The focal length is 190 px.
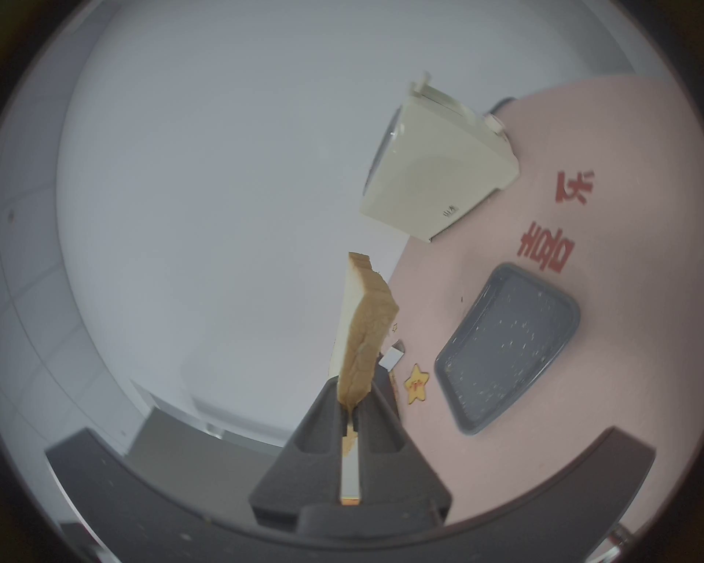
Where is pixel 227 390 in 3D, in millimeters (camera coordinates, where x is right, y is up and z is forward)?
(-629, -560, 778)

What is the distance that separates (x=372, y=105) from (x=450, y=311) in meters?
0.45

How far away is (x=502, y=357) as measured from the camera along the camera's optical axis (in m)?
0.14

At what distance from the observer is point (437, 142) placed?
0.565 ft

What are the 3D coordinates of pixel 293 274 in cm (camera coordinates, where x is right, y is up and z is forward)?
(-15.7, 1.5, 50.5)

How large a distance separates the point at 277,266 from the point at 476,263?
0.46 m

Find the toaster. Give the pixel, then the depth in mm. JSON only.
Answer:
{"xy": [437, 173], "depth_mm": 209}

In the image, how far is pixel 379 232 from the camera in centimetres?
45.6

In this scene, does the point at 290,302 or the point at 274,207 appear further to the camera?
the point at 290,302

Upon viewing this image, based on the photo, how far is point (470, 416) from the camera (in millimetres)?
145

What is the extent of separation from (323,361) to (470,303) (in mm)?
569

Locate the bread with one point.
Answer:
[364,330]

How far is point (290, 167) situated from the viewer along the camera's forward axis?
39.1 cm

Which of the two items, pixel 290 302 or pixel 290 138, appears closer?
pixel 290 138

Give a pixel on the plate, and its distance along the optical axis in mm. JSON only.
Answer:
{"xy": [506, 345], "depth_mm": 141}

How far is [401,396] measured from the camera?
0.28 m

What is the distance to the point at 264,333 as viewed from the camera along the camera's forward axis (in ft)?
1.97

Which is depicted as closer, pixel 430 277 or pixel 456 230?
pixel 456 230

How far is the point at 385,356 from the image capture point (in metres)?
0.33

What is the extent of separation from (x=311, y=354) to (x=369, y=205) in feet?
1.76
